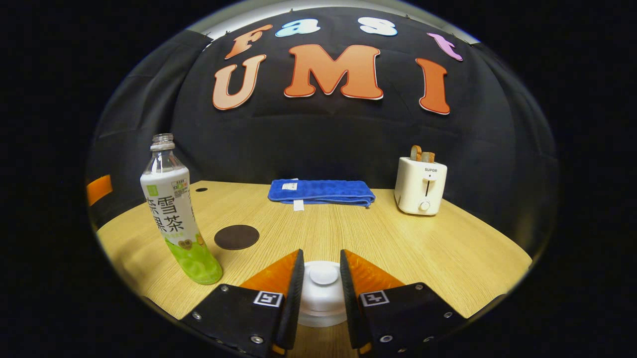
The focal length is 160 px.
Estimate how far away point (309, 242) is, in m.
0.299
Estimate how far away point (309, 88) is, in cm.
54.4
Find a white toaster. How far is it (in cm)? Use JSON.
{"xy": [420, 186], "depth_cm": 38.3}
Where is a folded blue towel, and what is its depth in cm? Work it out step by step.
Pixel: (321, 192)
Edge pixels: (268, 194), (373, 194)
Size in pixels = 373 - 268 = 105 px
True size: about 37.7 cm
Depth = focal length * true size / size in pixels = 160 * 37.7 / 105 = 57.4 cm
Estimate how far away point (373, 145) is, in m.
0.601
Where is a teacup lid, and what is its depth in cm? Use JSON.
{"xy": [323, 274], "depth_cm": 12.6}
